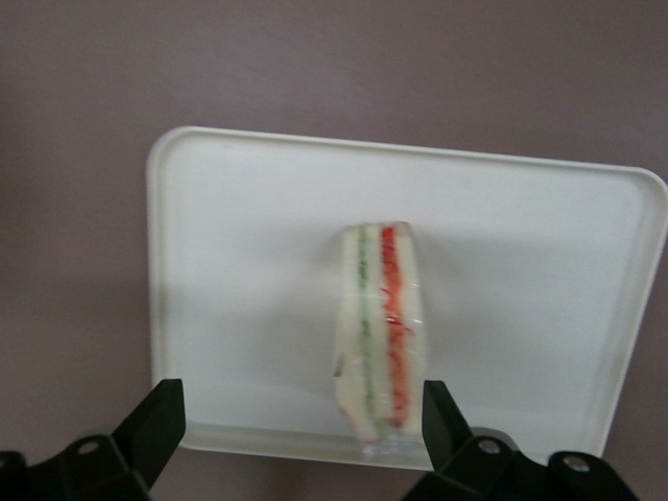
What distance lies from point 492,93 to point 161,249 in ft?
0.888

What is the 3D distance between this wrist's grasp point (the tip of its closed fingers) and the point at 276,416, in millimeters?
208

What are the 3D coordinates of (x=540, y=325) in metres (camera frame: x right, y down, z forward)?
(0.162, 0.055, 0.321)

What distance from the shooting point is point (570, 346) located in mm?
325

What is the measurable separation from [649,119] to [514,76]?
0.101m

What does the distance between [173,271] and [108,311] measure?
68 millimetres

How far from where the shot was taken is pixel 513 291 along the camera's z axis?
1.034 ft

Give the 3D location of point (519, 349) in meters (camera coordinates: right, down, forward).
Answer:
(0.148, 0.075, 0.327)

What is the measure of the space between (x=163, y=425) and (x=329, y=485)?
284 millimetres

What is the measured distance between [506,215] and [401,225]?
7.9cm

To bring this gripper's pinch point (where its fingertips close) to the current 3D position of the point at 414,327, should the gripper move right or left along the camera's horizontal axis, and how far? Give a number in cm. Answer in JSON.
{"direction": "right", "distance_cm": 6.3}

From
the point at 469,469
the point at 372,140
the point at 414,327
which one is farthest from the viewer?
the point at 372,140

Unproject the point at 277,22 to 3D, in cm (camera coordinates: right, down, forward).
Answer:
(-4.1, -16.0, 27.6)

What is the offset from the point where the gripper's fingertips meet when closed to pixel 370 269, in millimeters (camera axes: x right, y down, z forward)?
(35, -43, 116)

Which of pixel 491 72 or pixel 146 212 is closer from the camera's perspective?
pixel 491 72

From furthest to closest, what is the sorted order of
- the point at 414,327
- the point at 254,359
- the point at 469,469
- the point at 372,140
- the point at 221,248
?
the point at 254,359
the point at 221,248
the point at 372,140
the point at 414,327
the point at 469,469

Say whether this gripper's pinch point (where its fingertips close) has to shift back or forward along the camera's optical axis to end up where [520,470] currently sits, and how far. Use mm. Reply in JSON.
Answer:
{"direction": "back", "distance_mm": 64}

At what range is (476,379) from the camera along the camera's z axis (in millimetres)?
334

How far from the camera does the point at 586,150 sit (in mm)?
289

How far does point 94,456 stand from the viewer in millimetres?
100

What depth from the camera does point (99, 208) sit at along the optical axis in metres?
0.310

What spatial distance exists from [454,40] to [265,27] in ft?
0.425

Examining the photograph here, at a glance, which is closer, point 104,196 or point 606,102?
point 606,102

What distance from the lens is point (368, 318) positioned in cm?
26.4

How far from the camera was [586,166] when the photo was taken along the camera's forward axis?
11.43 inches

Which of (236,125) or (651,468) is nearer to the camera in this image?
(236,125)

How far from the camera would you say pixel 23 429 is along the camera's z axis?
14.18 inches
